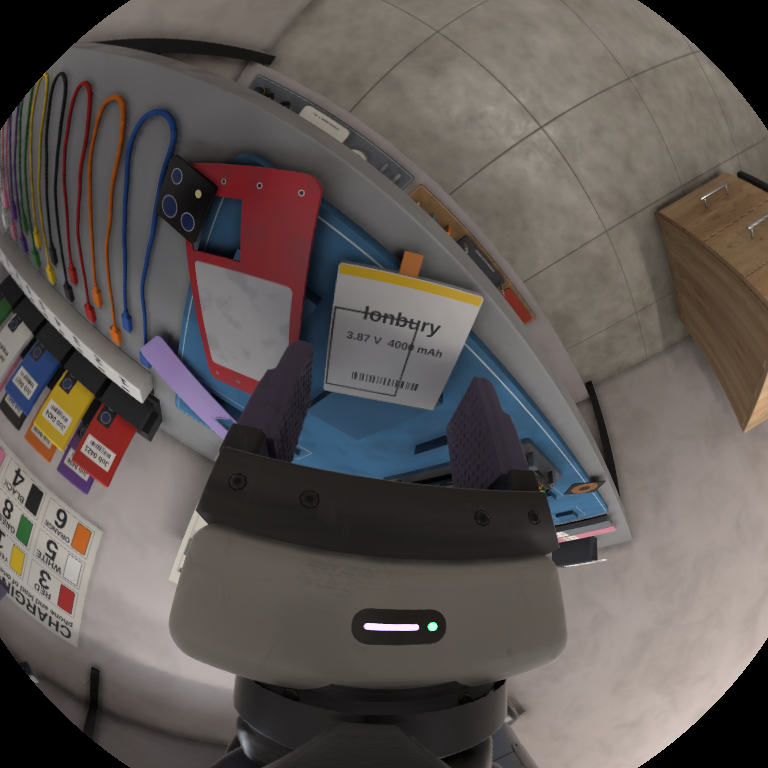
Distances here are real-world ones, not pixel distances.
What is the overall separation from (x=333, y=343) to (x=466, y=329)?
6.6 centimetres

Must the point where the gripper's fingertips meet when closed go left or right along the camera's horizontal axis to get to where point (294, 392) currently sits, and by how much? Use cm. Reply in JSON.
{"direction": "left", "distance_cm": 3.4}

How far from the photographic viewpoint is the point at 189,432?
39.5cm

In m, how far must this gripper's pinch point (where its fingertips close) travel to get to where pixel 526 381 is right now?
0.094

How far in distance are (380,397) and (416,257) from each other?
81 millimetres

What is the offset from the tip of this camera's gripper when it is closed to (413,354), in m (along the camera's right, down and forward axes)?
(0.013, -0.018, 0.008)

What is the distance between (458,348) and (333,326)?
0.206ft

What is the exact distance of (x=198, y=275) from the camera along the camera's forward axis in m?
0.123

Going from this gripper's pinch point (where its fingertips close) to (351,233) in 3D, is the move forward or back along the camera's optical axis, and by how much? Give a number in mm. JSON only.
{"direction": "back", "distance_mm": 27}

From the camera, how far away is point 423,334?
5.16 inches

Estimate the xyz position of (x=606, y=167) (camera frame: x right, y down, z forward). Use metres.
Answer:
(0.666, -0.648, 0.451)

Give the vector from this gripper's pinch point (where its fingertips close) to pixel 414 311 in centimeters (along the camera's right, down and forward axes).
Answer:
(1.2, -3.6, -0.8)

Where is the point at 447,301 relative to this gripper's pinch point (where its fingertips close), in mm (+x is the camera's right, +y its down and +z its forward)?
(27, -40, -12)

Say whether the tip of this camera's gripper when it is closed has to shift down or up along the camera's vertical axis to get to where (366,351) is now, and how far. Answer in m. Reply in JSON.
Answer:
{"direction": "up", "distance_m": 0.019}

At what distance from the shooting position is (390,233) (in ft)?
0.359

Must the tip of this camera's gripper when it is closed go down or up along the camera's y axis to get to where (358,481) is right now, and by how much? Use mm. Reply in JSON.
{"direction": "down", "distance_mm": 21}

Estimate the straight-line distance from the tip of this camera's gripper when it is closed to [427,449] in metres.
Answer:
0.106

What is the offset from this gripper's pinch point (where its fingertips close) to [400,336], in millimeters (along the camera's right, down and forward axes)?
(6, -26, 1)

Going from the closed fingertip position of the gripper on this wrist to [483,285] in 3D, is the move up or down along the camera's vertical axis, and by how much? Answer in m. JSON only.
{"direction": "up", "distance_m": 0.051}

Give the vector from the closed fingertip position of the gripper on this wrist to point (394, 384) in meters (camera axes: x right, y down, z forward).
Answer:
(0.004, -0.003, 0.021)
